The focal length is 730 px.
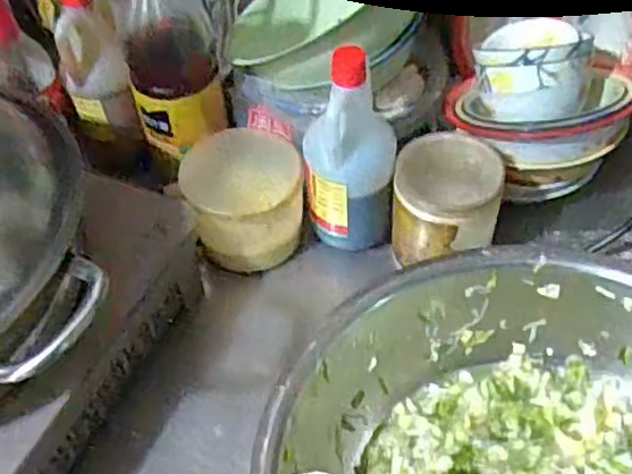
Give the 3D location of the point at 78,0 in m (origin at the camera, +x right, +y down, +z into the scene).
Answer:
(-0.222, -0.221, 0.696)

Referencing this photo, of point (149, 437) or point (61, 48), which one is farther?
point (61, 48)

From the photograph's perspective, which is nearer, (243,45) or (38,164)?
(38,164)

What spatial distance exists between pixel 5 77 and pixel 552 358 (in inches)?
22.57

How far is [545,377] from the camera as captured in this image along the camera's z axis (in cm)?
62.6

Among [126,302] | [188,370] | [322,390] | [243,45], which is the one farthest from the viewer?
[243,45]

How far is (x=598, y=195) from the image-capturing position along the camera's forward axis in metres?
0.797

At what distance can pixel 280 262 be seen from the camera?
0.745m

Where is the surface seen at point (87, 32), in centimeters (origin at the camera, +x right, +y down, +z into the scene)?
(-21.9, -19.7, 71.4)

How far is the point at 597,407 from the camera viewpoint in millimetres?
602

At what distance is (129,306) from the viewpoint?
24.56 inches

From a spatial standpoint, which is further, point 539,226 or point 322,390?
point 539,226

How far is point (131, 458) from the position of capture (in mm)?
636

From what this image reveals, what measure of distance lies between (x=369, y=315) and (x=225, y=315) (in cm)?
20.1

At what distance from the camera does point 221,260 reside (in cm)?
73.0

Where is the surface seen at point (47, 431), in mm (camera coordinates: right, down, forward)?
(-195, 141, 541)

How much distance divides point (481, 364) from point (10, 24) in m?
0.542

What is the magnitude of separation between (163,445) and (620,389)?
1.288ft

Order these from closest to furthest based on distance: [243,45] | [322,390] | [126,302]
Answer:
[322,390] < [126,302] < [243,45]

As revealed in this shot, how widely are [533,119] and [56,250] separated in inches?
17.41

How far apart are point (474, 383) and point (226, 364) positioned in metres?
0.243

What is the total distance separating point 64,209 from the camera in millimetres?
546

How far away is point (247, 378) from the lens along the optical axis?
722mm
